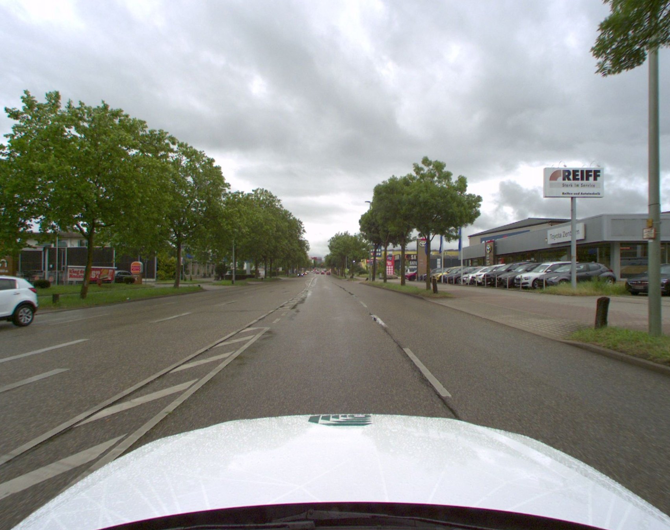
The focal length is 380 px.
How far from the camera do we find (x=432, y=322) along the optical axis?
10940 mm

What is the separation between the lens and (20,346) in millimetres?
8317

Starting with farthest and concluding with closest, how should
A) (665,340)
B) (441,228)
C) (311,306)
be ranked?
(441,228) → (311,306) → (665,340)

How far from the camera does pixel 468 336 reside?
8651mm

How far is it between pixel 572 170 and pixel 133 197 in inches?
854

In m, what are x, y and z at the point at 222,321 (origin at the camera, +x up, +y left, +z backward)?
(-1.73, 3.52, -11.97)

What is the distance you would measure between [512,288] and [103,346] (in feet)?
73.9

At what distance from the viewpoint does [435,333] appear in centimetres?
903

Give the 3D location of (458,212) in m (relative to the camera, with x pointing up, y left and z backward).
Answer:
(2.54, -6.07, -18.82)

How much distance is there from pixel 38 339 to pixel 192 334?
12.2 feet

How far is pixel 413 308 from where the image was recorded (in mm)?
14680

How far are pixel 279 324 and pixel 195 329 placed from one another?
88.1 inches

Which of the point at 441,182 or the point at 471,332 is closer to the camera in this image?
the point at 471,332

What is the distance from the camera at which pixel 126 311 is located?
15962 millimetres

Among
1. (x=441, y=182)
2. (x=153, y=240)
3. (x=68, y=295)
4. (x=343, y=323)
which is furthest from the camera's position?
(x=153, y=240)

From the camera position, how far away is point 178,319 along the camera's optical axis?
1253 cm

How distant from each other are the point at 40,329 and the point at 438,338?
11105mm

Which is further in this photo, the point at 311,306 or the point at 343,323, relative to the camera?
the point at 311,306

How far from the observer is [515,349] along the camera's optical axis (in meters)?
7.06

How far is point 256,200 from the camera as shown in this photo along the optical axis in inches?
2593

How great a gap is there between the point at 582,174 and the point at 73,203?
24.8m

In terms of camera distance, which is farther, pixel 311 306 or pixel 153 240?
pixel 153 240

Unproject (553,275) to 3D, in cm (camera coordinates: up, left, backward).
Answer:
(-58, -1207, -2114)
